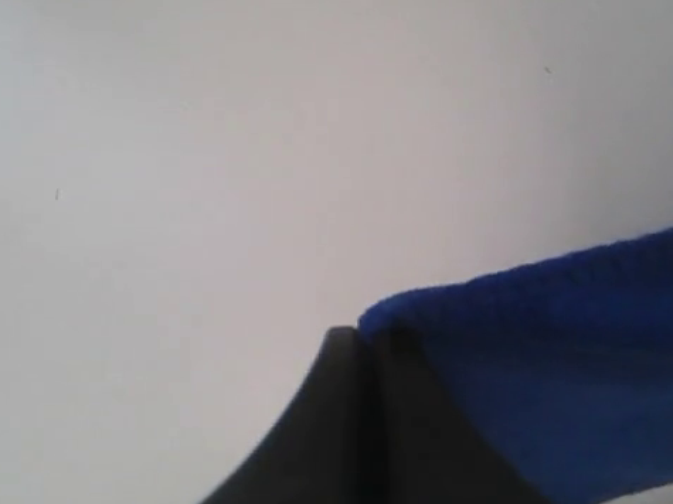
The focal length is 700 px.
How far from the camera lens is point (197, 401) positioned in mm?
450

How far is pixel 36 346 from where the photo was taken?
500 mm

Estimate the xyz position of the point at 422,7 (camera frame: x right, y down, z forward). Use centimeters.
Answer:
(6.3, -17.7, 49.2)

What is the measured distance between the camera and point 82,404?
47.3cm

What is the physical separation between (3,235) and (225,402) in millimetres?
235

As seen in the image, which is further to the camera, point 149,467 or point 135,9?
point 135,9

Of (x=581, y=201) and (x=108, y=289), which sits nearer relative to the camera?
(x=581, y=201)

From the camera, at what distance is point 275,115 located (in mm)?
502

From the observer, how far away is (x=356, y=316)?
1.425 feet

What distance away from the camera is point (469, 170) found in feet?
1.450

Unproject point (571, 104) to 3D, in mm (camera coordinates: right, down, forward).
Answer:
(150, -94, 434)

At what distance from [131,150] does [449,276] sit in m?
0.267

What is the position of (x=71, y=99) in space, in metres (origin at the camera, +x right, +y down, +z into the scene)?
(-0.215, -0.124, 0.569)

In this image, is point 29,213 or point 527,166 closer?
point 527,166

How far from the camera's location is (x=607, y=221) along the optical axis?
0.405 m

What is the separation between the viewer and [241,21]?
1.769 ft

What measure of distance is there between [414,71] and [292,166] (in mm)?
108

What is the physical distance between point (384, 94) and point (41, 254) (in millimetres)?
278

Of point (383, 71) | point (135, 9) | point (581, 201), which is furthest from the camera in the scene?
point (135, 9)

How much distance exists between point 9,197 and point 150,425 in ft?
0.750

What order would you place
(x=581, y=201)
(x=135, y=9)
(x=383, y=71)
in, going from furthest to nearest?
(x=135, y=9) → (x=383, y=71) → (x=581, y=201)

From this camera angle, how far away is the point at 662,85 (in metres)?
0.419

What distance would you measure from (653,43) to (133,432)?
0.410 m
